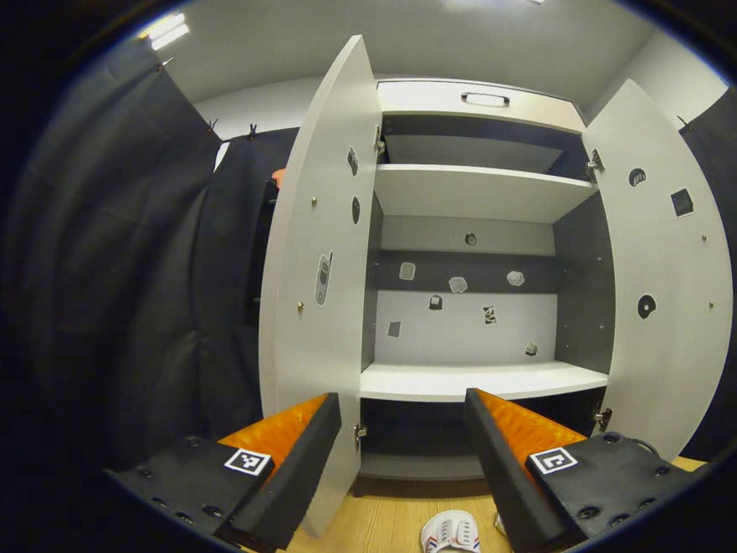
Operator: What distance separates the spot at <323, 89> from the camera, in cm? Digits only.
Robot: 23.0
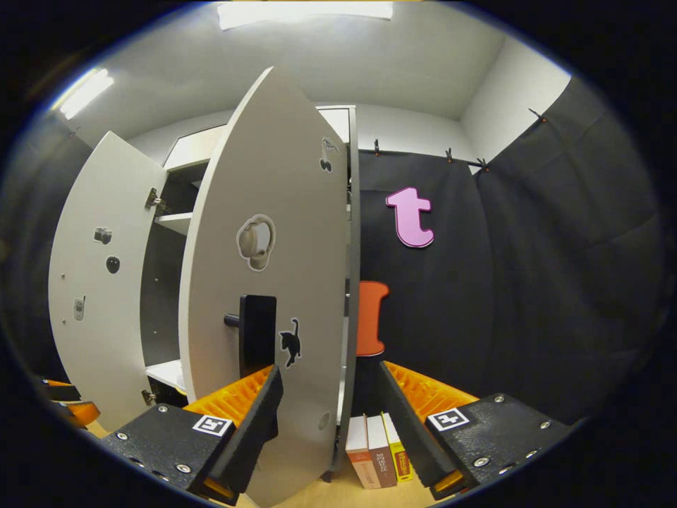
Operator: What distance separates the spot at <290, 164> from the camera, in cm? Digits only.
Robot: 23.5
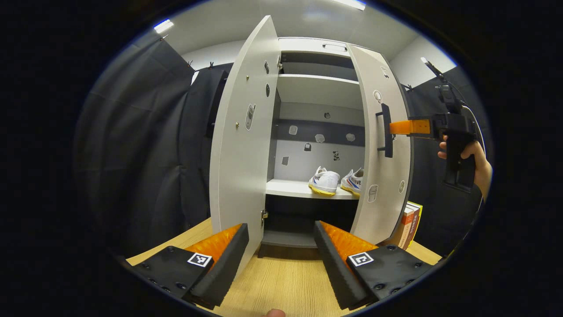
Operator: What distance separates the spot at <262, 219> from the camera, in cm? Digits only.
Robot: 40.3
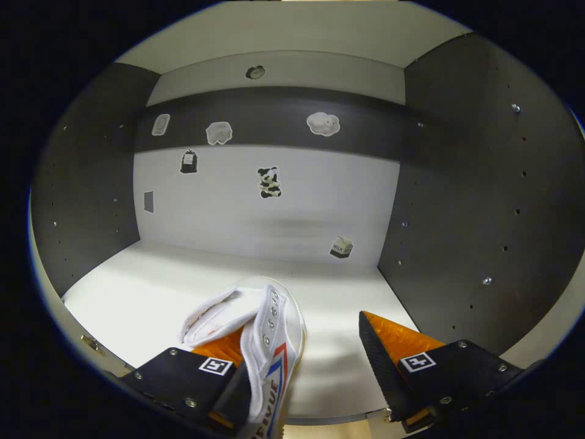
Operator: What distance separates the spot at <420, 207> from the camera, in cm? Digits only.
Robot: 20.4
